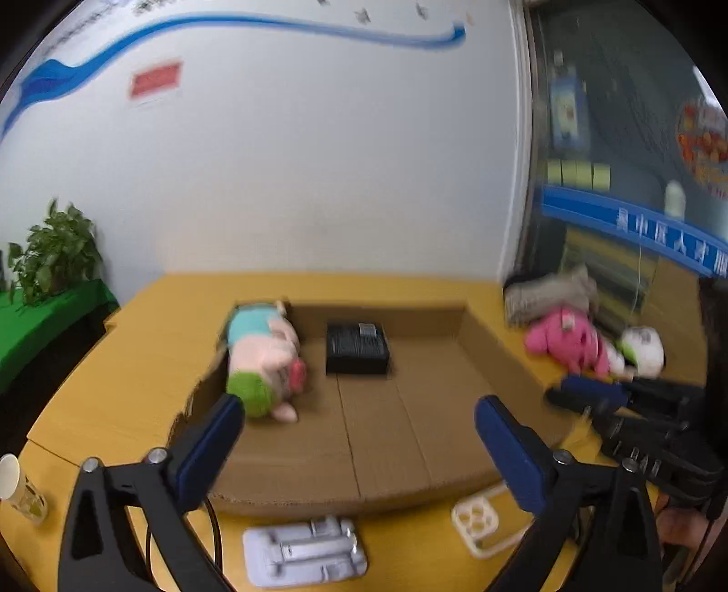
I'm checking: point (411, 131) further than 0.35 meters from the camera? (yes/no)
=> yes
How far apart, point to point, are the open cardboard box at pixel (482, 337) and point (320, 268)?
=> About 0.621 meters, straight-line.
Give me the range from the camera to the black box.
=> I'd estimate 0.434 meters.
